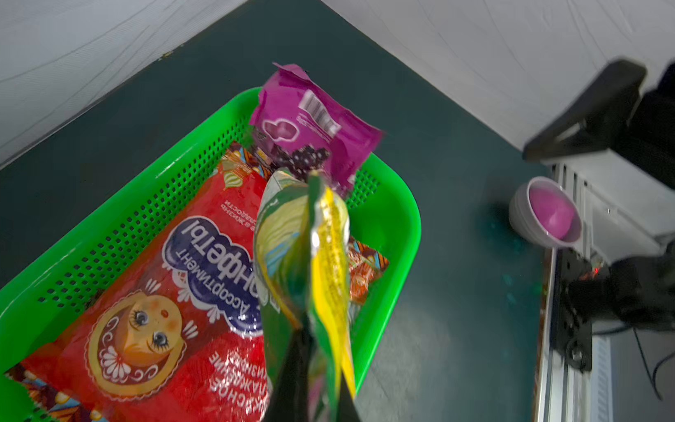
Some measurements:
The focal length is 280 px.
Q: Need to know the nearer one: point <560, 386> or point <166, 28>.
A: point <166, 28>
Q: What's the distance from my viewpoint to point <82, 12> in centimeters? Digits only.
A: 24.8
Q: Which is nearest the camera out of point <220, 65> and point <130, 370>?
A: point <130, 370>
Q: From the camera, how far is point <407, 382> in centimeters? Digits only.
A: 37.4
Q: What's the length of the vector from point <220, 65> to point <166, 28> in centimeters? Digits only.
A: 8.3
